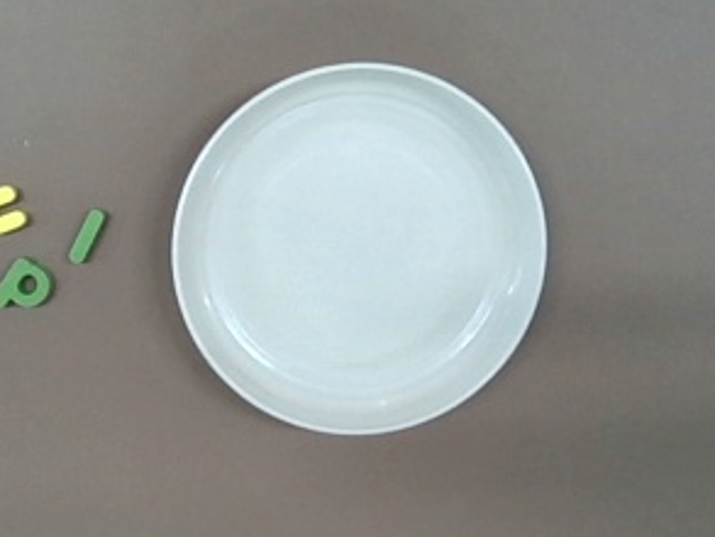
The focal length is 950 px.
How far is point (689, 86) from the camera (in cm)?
50.6
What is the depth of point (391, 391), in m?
0.531
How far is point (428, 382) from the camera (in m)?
0.528
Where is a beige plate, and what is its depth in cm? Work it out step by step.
Position in the image: (359, 247)
Edge pixels: (172, 250), (547, 250)
Apparent size = 547 − 172 = 375 px
Actual size ≈ 19.9 cm
Depth = focal length × actual size / apparent size = 950 × 19.9 / 375 = 50.4 cm
